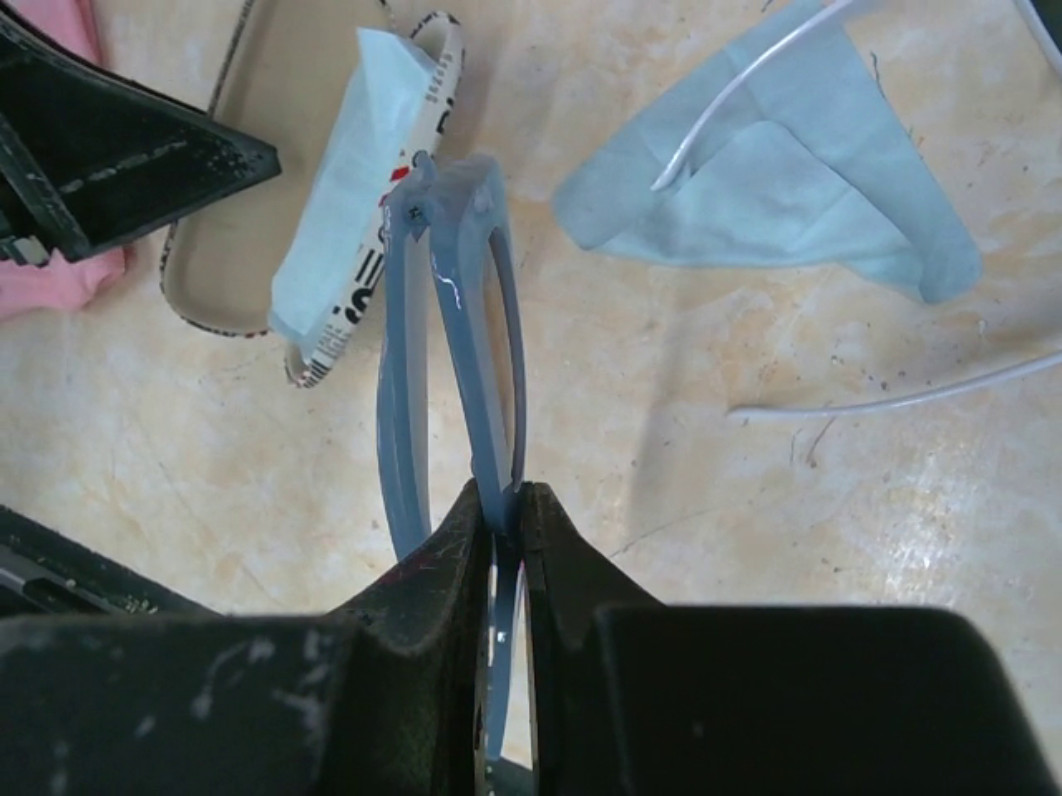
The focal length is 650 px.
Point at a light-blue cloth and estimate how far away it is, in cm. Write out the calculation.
Position in the image: (392, 75)
Edge pixels: (297, 342), (400, 39)
Apparent span = √((400 − 297)² + (342 − 39)²) = 320 px
Real span ≈ 12.7 cm
Depth = focal length × real span / apparent span = 650 × 12.7 / 320 = 25.8 cm
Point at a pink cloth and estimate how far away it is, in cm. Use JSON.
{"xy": [60, 286], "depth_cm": 38.4}
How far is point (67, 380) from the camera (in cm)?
41.2
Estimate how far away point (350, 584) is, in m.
0.341
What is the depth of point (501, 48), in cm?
30.6
